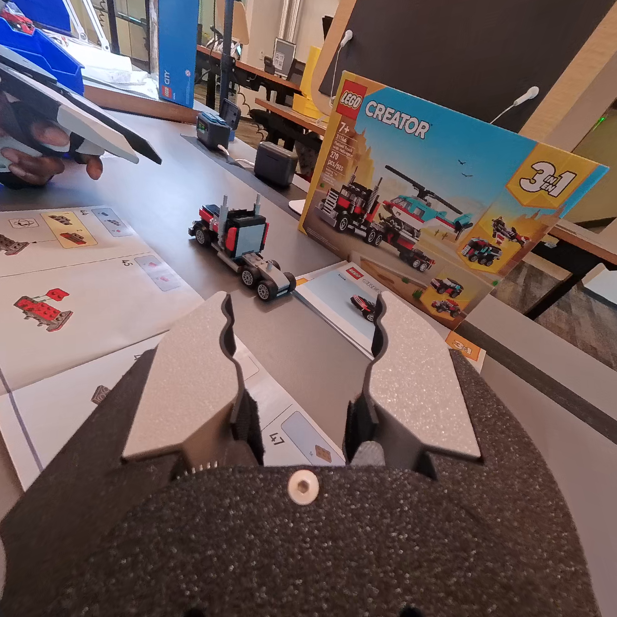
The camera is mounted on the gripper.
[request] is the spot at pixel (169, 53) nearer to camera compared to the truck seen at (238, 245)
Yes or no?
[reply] No
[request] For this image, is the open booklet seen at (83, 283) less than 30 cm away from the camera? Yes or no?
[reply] Yes
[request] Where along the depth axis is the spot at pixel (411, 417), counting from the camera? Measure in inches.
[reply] 3 in
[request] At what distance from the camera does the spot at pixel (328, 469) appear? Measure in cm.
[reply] 5 cm
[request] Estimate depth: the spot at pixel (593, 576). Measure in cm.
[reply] 16 cm
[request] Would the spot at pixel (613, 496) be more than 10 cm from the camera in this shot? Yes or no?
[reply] Yes
